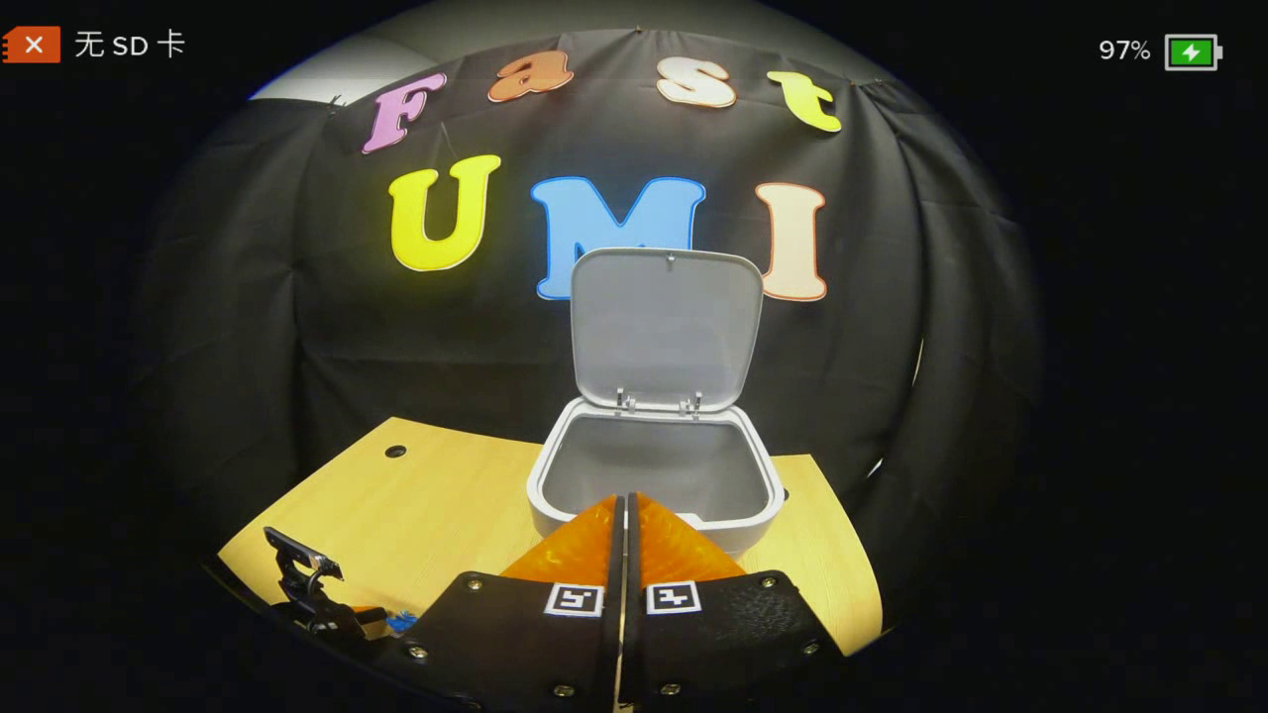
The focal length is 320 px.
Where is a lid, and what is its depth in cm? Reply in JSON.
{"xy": [667, 303], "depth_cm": 30.1}
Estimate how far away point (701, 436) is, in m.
0.353
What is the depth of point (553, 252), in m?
0.557
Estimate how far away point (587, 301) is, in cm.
30.2
